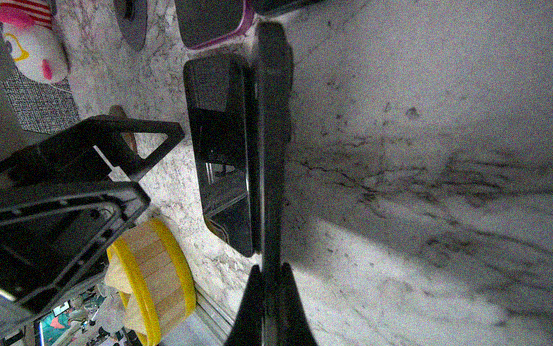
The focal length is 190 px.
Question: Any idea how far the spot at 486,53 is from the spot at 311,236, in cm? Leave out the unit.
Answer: 10.8

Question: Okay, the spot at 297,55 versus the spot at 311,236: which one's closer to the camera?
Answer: spot at 297,55

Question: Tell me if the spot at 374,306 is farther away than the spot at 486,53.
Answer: yes

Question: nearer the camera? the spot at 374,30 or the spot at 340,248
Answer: spot at 374,30

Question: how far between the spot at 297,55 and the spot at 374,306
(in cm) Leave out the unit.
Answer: 13.7

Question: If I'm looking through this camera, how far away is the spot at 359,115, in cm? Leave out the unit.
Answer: 8.9

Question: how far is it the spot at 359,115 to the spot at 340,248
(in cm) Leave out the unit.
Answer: 7.2

